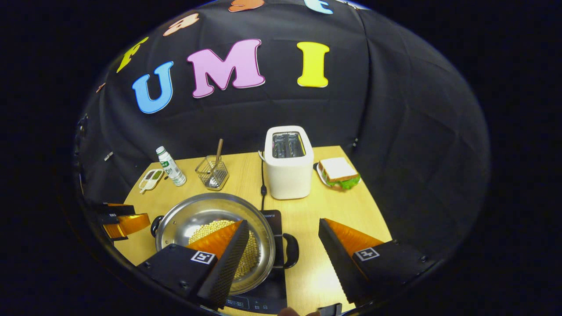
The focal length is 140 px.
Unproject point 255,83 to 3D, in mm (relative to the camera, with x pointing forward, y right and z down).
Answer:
(575, -127, -422)

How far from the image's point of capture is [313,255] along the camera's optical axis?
0.267 metres

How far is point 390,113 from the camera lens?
57.8 centimetres

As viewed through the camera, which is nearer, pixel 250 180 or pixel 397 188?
pixel 250 180

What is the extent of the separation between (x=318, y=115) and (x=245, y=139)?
433mm

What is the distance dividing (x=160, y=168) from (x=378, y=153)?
1.299 m

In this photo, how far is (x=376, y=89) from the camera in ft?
1.953

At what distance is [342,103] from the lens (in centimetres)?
69.3

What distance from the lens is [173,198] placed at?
43.8cm

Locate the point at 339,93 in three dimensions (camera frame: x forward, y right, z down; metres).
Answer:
(0.652, 0.317, -0.426)

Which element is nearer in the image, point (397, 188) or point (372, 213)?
point (372, 213)

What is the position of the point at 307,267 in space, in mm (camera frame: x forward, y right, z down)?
(240, 61, 283)

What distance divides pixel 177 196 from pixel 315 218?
20.83 inches

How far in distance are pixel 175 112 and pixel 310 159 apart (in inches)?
30.12

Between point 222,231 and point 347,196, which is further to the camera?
point 347,196

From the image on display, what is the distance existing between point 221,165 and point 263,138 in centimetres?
34.6

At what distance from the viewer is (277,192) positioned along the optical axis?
15.84 inches

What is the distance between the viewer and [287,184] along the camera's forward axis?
0.374 m

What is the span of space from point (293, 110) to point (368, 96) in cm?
50.8

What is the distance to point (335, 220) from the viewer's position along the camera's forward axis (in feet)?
1.125

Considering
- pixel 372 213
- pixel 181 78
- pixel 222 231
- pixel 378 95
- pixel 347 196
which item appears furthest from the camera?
pixel 378 95

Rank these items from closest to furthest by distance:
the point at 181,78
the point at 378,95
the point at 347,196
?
the point at 347,196
the point at 181,78
the point at 378,95

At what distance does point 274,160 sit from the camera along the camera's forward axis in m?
0.340
